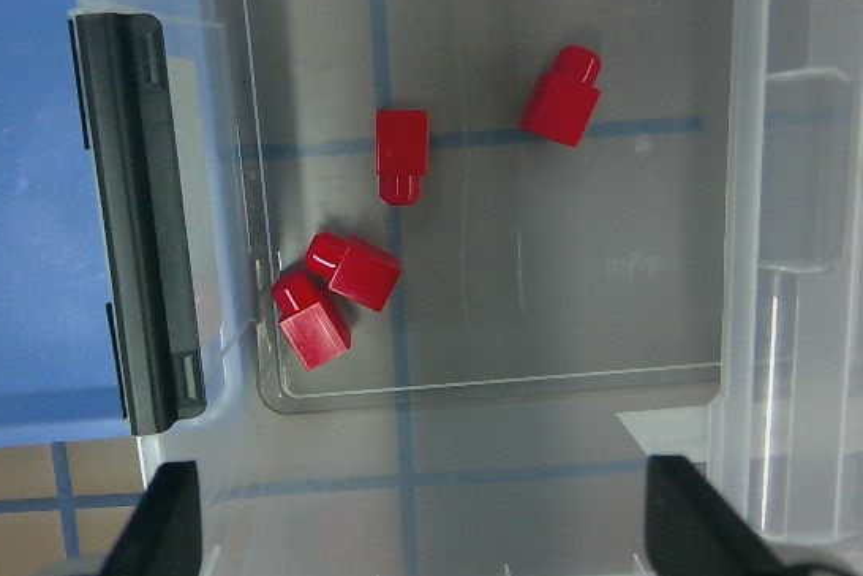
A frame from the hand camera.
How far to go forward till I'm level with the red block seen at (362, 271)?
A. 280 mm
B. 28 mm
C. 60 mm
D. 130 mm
A. 280 mm

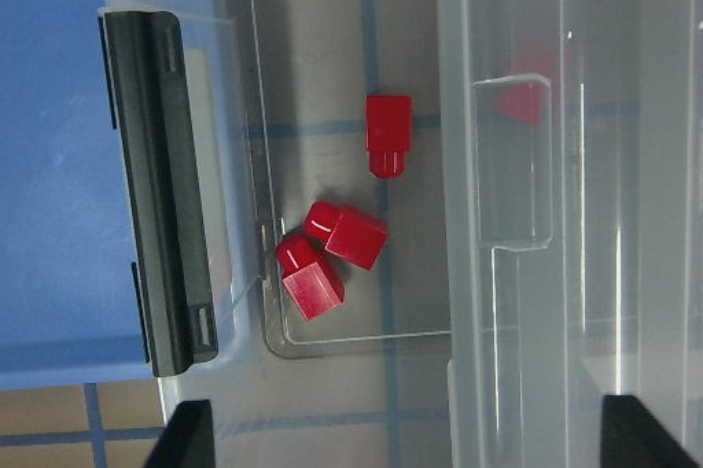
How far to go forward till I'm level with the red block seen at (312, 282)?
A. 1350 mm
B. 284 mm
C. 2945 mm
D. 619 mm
B. 284 mm

